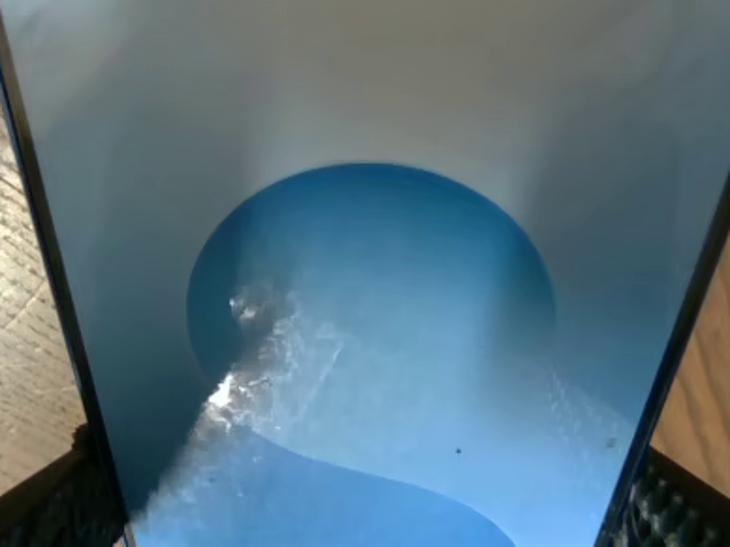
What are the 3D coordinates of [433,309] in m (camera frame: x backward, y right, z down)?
(-0.072, 0.008, 0.004)

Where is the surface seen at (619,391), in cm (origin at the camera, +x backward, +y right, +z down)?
(-7.7, 3.2, 1.5)

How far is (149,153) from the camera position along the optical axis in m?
0.064

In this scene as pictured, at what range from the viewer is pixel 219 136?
0.206 feet

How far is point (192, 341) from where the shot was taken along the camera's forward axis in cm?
7.5

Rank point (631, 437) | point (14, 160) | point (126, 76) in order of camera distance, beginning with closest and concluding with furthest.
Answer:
point (126, 76), point (631, 437), point (14, 160)

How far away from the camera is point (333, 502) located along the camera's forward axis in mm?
88

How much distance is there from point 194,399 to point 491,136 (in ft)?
0.162

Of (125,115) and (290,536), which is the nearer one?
(125,115)

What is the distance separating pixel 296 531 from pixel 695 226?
2.69 inches

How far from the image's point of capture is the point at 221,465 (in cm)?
8.5

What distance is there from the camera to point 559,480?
0.084 metres

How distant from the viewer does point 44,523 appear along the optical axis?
0.254 feet

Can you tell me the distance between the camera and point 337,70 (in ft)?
0.195

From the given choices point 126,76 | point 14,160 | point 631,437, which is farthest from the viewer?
point 14,160

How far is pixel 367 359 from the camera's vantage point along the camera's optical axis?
7.6 cm

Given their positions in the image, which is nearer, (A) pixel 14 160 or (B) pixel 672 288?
(B) pixel 672 288

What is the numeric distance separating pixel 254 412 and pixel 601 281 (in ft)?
0.151

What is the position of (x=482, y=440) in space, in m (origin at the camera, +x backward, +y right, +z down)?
(-0.081, 0.016, 0.022)

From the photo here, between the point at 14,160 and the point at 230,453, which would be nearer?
the point at 230,453

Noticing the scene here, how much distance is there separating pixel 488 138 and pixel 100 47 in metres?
0.039

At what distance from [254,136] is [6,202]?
0.322ft

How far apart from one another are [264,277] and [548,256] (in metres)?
0.032
